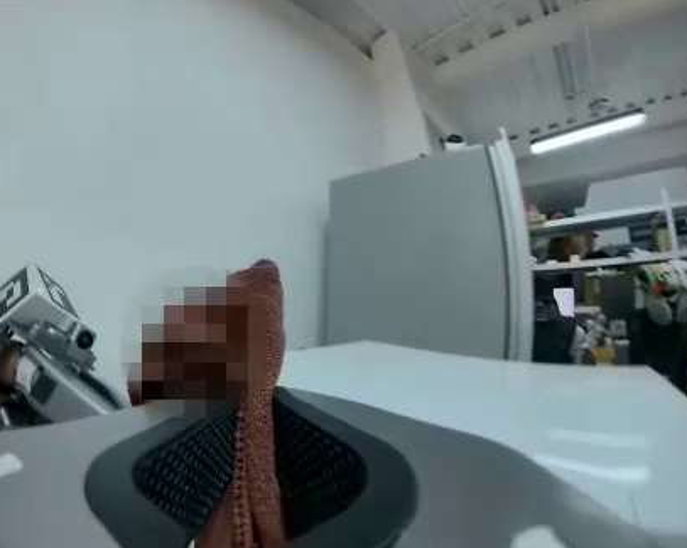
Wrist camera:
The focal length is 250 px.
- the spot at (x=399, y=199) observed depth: 74.9 cm
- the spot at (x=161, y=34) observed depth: 51.9 cm
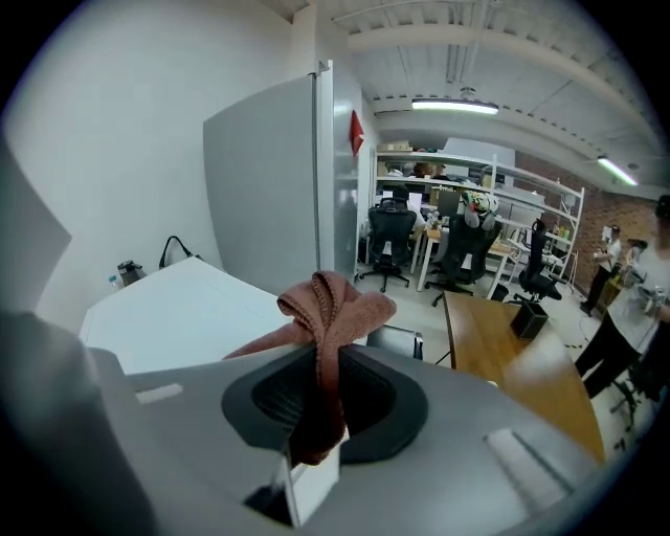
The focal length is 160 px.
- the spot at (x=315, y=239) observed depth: 48.1 cm
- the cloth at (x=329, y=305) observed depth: 10.6 cm
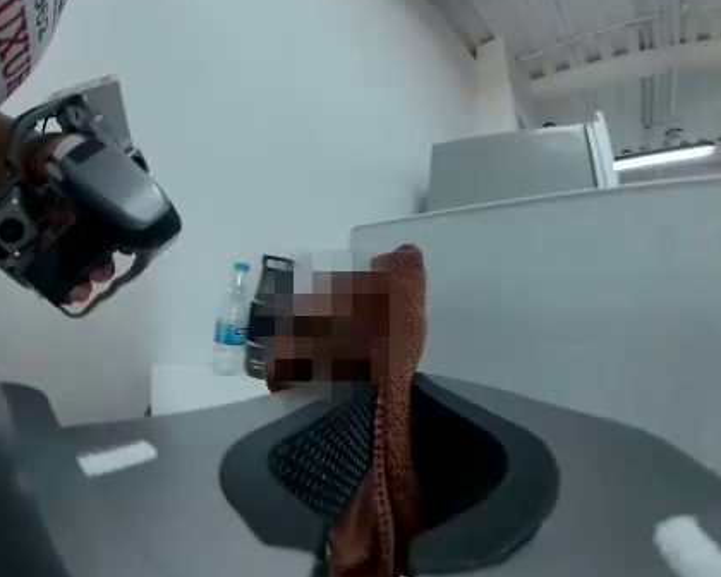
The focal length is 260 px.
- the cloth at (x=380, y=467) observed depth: 9.6 cm
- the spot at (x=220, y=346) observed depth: 49.0 cm
